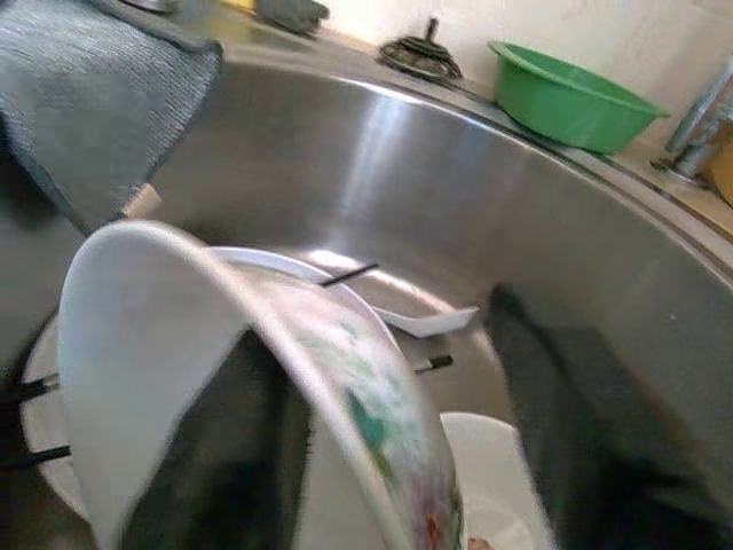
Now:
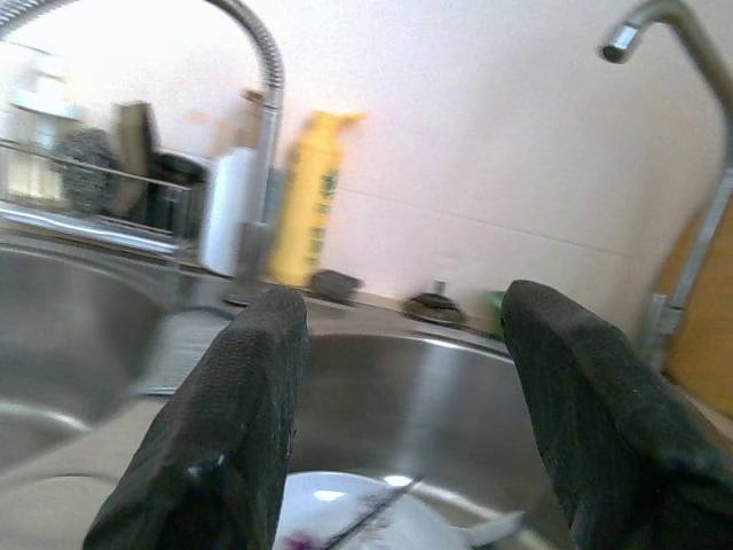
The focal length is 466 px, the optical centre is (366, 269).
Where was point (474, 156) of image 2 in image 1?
out of view
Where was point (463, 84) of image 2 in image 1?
out of view
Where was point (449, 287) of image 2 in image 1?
[444, 29]
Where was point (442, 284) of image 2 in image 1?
[435, 23]
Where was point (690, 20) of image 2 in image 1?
out of view
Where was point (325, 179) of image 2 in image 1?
out of view
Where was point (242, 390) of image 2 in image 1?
on the gripper
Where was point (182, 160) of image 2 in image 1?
out of view
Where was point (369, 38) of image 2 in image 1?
out of view
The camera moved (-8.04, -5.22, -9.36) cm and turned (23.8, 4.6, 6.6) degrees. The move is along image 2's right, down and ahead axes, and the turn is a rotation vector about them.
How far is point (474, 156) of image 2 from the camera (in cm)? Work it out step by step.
In image 1: out of view, so can't triangulate
Estimated depth ~ 55.1 cm
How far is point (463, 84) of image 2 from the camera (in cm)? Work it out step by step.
In image 1: out of view, so can't triangulate
Estimated depth ~ 53.5 cm
